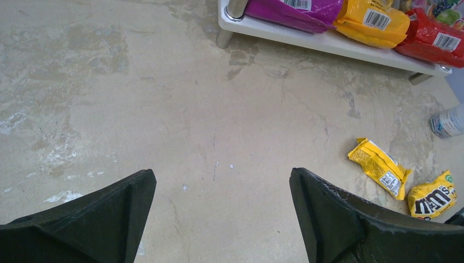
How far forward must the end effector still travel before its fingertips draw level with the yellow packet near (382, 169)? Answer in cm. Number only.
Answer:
13.9
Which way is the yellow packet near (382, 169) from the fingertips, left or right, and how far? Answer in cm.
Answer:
25.7 to the right
